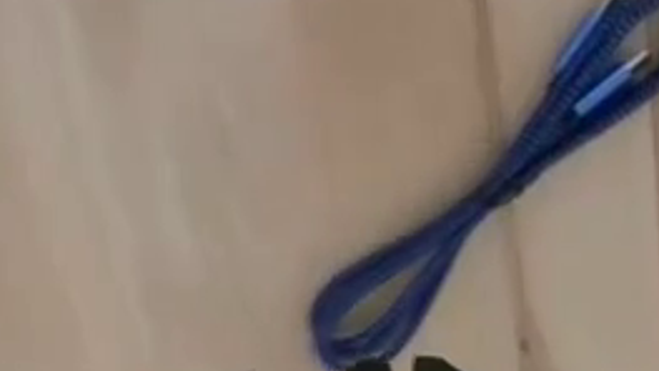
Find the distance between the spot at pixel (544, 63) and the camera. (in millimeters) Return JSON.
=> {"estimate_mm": 233}
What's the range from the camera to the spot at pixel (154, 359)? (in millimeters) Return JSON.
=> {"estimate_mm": 259}
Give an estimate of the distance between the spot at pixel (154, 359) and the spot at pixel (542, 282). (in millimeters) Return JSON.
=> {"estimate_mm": 126}
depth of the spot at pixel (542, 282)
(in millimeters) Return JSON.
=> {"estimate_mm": 248}
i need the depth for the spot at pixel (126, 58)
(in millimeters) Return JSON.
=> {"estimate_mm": 238}
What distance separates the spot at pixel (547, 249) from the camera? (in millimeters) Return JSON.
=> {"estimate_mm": 246}
